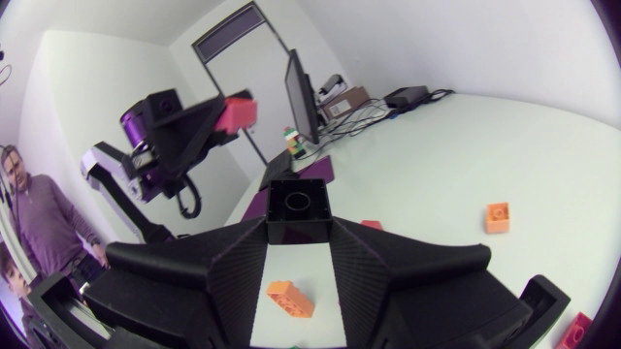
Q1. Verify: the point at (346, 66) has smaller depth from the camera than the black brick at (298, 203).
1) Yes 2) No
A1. 2) No

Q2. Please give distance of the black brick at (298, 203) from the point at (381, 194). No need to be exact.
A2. 1 ft.

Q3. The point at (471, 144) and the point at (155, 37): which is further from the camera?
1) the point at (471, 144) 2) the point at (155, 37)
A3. 2) the point at (155, 37)

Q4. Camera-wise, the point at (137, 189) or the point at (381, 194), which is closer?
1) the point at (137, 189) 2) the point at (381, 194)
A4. 1) the point at (137, 189)

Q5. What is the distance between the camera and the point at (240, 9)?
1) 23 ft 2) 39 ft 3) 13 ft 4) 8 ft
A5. 4) 8 ft

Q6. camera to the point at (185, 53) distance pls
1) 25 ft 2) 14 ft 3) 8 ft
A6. 3) 8 ft

